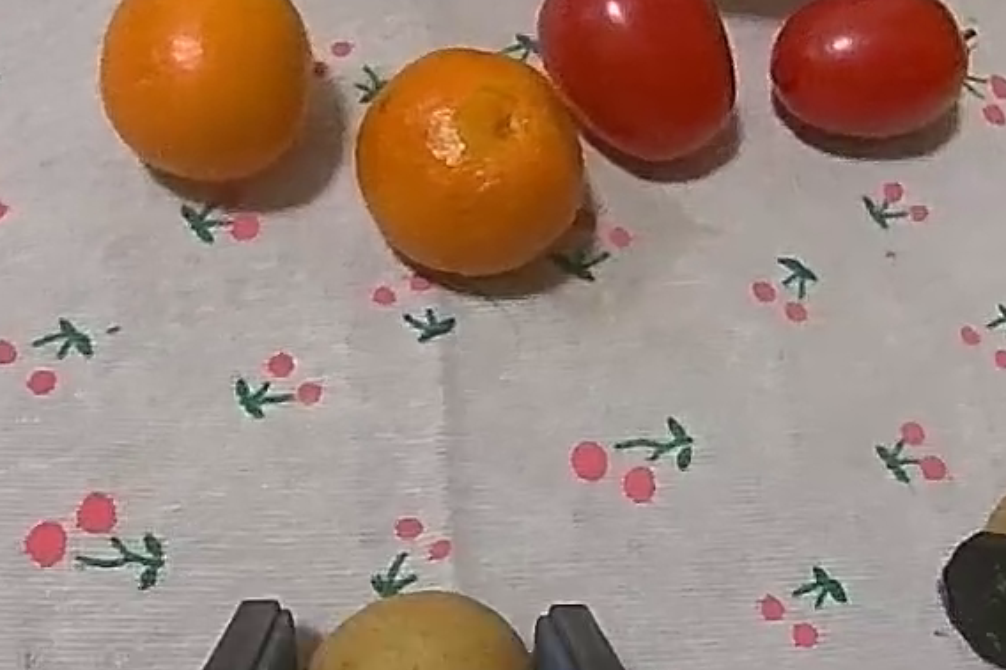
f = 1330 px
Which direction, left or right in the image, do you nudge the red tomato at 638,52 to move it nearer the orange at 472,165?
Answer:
left
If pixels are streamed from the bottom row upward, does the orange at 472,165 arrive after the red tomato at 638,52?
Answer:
no
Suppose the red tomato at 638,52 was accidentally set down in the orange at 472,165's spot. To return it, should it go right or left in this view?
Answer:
right
